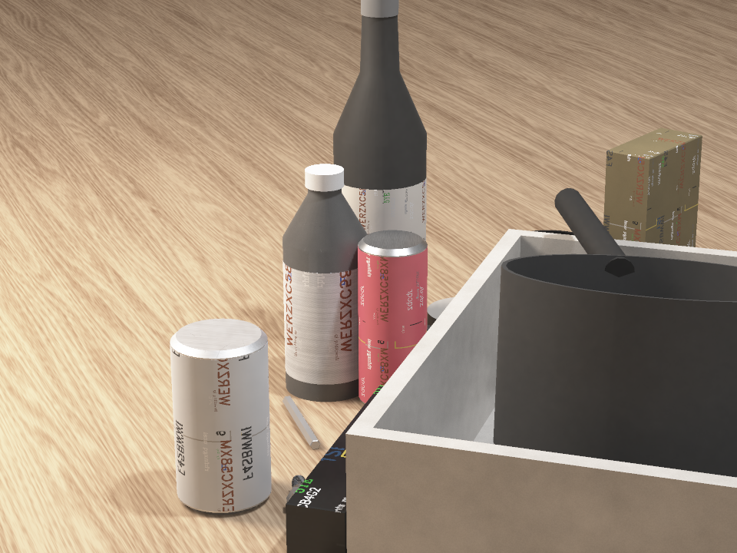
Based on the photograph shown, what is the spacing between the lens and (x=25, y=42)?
259.4 cm

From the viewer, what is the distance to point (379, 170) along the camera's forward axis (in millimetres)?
1395

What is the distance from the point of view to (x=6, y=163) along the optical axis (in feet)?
6.570

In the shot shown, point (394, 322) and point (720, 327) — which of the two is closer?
point (720, 327)

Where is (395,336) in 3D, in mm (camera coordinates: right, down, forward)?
(21, 46, 1335)

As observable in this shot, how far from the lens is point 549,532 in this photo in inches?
40.33

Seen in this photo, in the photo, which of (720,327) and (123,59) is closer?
(720,327)

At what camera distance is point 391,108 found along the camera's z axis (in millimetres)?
1391

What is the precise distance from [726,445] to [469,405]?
0.283 meters

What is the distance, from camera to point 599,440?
103.9 centimetres

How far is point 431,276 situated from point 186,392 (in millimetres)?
511

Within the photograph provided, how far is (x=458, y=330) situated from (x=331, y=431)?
0.518 feet

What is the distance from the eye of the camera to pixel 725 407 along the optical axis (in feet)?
3.379

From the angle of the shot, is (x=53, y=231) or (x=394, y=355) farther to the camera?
(x=53, y=231)

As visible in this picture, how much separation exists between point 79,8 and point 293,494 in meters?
1.818

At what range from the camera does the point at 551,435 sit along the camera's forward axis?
1.057m

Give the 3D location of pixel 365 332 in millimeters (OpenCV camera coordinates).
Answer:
(-3, 43, 1345)

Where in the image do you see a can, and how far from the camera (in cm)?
[221,415], 117.4 cm
